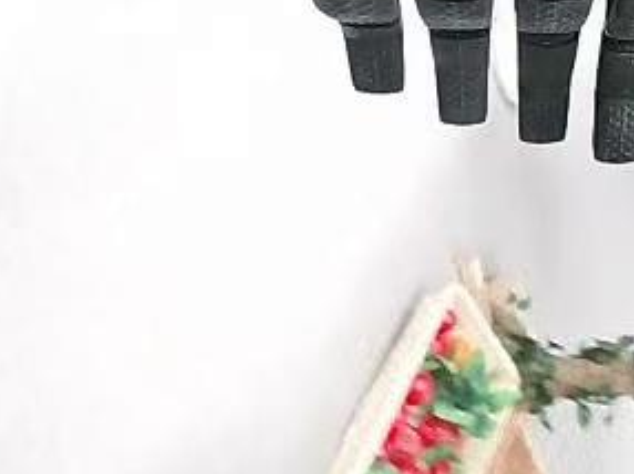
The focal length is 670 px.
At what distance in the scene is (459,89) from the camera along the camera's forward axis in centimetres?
16.4

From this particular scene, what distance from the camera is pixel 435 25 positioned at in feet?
0.46

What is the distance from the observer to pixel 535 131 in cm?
17.3

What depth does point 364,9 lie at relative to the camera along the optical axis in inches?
5.47

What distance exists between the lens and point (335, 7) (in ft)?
0.45

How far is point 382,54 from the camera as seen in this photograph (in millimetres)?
163

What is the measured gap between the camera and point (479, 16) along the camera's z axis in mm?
136

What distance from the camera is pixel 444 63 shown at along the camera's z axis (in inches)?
6.14
